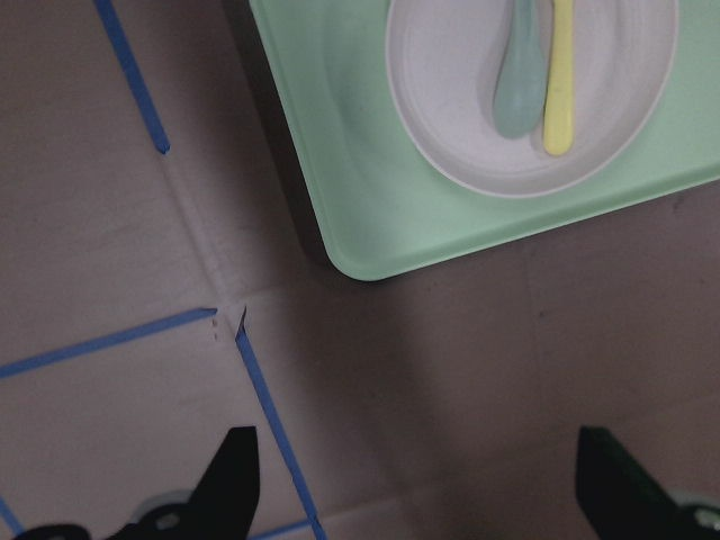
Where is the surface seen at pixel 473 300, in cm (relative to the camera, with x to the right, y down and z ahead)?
(8.7, 2.6, 44.3)

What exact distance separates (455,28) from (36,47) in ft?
0.88

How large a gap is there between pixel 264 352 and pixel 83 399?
0.490 ft

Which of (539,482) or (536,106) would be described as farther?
(539,482)

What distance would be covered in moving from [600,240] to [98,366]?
1.376 ft

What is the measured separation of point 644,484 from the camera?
10.9cm

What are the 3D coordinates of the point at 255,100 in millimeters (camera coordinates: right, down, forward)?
(-78, -116, 359)

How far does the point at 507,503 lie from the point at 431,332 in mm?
222

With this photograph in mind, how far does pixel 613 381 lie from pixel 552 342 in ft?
0.27

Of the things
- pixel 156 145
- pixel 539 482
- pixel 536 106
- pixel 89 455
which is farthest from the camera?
pixel 539 482

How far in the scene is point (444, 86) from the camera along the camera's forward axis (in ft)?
1.21

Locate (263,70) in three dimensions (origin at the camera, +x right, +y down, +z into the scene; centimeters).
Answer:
(-7.1, -13.4, 35.3)

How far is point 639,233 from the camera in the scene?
443 millimetres

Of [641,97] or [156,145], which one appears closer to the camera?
[156,145]

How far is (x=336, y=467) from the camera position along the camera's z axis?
48.5cm

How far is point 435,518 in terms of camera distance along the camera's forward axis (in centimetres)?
52.8

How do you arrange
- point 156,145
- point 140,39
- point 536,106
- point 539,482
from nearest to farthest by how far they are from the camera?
point 140,39 < point 156,145 < point 536,106 < point 539,482

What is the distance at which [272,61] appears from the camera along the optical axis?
0.35 metres

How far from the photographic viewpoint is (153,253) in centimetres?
38.7

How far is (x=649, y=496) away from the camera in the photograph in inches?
4.16

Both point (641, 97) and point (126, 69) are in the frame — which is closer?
point (126, 69)

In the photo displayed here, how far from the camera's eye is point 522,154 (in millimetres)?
398

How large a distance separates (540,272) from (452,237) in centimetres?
8.7
